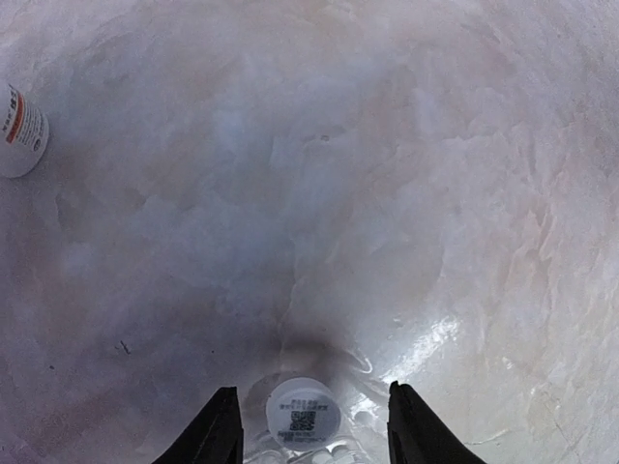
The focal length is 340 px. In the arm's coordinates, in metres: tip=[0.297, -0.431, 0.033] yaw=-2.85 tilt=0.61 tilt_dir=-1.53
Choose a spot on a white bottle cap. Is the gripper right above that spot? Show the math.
White bottle cap: at (304, 416)
Going straight down, the gripper lands at: (307, 387)
Error right in the image ≈ -0.002 m
Error up in the image ≈ -0.010 m
Image right, in the arm's axes = (cos(yaw), sin(yaw)) = (cos(-2.85), sin(-2.85)) = (-0.958, -0.287)
Image up, in the arm's axes = (-sin(yaw), cos(yaw)) = (0.287, -0.958)
Move = error right · image right + error up · image up = -0.002 · (-0.958, -0.287) + (-0.010) · (0.287, -0.958) = (-0.001, 0.010) m
New position = tip + move = (0.297, -0.431) + (-0.001, 0.010) = (0.296, -0.421) m
Distance to move = √((-0.001)² + 0.010²) = 0.010 m
Lined up (within 0.02 m)? 0.010 < 0.02, so yes
